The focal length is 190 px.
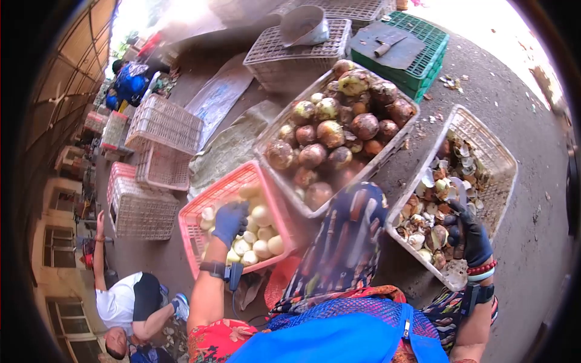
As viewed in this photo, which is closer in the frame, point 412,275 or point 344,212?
point 344,212

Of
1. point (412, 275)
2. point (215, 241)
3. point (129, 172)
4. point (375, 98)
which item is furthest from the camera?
point (129, 172)

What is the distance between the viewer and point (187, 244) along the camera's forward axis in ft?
2.396

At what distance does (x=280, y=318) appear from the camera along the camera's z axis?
1.174ft

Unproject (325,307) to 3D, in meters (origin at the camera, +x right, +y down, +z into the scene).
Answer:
(0.048, 0.189, 0.266)

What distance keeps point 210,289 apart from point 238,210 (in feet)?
0.656

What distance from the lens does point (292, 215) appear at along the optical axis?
0.693 meters

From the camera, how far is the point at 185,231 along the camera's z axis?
0.757 m

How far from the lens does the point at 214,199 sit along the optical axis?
79.6 centimetres

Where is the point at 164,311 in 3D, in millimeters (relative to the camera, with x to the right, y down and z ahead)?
(-938, 835, 867)

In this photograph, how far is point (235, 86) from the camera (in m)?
1.151

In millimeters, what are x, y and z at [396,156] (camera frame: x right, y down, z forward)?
(447, -166, 735)

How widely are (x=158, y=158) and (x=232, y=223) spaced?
1153 millimetres

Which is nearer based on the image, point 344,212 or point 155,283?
point 344,212

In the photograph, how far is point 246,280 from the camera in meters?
0.910

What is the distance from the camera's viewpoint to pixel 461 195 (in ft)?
0.933

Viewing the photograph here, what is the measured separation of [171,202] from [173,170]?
10.81 inches

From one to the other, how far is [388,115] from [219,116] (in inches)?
43.02

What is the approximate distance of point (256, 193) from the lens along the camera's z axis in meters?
0.773

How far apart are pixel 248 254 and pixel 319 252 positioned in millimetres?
471

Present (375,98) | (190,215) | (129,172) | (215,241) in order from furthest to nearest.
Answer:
(129,172), (190,215), (375,98), (215,241)

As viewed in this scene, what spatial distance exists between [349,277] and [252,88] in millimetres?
1219

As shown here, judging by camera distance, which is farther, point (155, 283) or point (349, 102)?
point (155, 283)
